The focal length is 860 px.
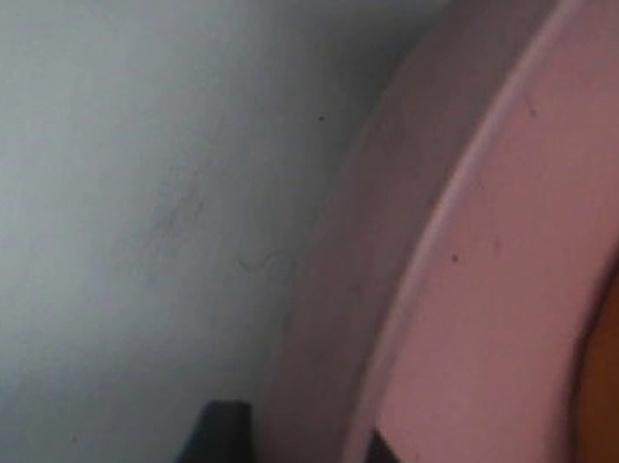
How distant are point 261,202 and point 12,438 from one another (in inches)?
3.10

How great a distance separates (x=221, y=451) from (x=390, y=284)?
0.030 metres

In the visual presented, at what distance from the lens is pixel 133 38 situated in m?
0.181

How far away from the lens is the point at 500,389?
14.6cm

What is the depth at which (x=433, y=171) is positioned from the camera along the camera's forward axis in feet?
0.280

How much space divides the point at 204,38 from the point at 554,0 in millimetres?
118

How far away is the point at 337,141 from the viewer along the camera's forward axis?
0.224 m

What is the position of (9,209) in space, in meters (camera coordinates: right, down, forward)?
(-0.060, -0.005, 0.172)

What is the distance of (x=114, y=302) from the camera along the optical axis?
19.3 centimetres

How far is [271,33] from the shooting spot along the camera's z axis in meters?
0.202

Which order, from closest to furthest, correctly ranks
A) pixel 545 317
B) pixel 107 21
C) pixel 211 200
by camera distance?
pixel 545 317, pixel 107 21, pixel 211 200

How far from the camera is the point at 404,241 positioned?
3.34 inches

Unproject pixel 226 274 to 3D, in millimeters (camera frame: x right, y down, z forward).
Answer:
(-20, 11, 210)

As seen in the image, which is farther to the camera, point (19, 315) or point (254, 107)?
point (254, 107)

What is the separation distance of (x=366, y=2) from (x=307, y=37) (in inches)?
0.80

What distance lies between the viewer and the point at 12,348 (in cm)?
17.9

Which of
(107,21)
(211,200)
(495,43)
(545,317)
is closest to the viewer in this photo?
(495,43)

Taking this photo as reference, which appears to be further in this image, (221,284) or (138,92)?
(221,284)

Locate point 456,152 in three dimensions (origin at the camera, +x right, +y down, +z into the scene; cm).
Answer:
(1.4, -0.8, 8.4)

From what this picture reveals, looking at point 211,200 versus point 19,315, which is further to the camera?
point 211,200

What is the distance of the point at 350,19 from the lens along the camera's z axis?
0.711ft

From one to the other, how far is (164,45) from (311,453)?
12.0 centimetres

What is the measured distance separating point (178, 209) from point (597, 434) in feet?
0.329
